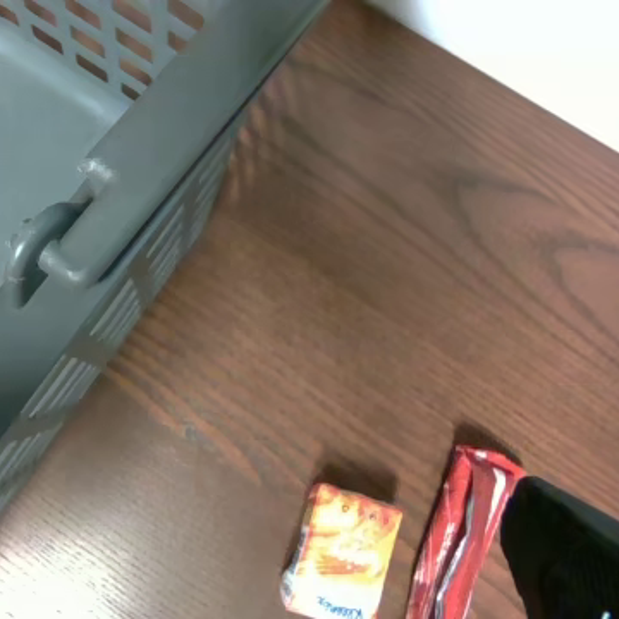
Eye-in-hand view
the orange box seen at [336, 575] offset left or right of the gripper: right 5.8 centimeters
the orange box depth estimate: 32.2 centimeters
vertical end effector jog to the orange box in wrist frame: down 20.7 centimeters
